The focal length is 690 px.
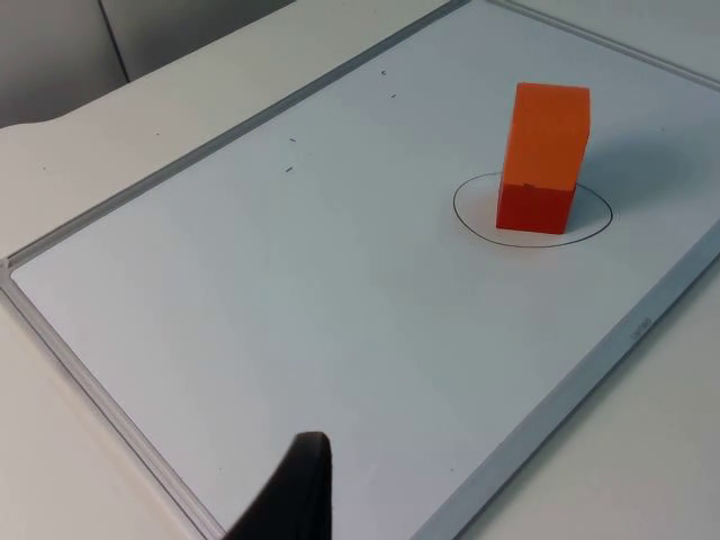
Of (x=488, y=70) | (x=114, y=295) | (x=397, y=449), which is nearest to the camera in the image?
(x=397, y=449)

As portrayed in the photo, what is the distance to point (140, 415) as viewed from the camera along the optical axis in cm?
44.8

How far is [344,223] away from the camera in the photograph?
55.2 centimetres

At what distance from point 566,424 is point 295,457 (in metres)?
0.356

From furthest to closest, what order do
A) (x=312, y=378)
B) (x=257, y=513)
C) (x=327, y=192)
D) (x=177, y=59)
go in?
(x=177, y=59), (x=327, y=192), (x=312, y=378), (x=257, y=513)

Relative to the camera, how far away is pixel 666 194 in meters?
0.550

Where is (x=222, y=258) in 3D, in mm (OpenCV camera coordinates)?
(-110, -19, 535)

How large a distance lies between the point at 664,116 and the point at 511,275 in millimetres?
240

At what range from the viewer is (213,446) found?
0.430m

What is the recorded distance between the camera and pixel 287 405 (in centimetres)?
44.5

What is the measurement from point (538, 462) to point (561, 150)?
0.205 metres

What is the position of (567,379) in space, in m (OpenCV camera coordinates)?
(0.130, 0.062, 0.445)

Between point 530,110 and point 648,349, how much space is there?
0.580 feet

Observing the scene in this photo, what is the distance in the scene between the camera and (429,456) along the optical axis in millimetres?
416

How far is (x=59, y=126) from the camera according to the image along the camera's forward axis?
67.9cm

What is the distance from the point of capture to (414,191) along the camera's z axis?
570 mm

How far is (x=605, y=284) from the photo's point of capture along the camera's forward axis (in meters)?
0.493

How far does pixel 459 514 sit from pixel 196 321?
0.227 metres

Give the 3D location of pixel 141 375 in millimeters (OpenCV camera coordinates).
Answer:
(-151, 63, 468)

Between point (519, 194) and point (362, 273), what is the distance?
0.128 meters

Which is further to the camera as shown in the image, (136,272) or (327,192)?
(327,192)

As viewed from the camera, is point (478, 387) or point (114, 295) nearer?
point (478, 387)

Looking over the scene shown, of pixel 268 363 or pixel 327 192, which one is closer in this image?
pixel 268 363
